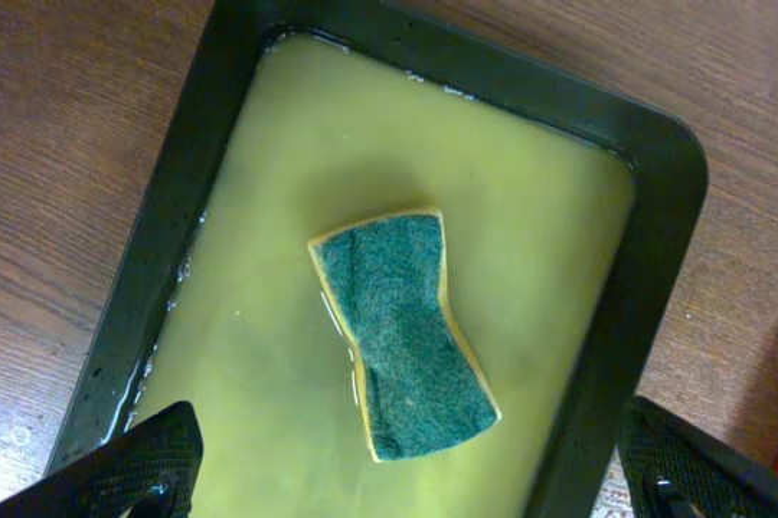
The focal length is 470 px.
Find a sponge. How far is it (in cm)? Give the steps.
Position in the image: (427, 402)
Opposite edges: (371, 219), (440, 449)
Span in the image = sqrt((440 - 371)^2 + (449 - 219)^2) = 240 px
Actual span ≈ 9.0 cm
Distance = focal length * actual span / span in the image = 470 * 9.0 / 240 = 17.6 cm
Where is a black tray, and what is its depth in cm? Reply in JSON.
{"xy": [427, 48], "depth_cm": 18.7}
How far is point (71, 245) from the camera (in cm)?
19.6
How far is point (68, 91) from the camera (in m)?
0.196
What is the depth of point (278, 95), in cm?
19.8
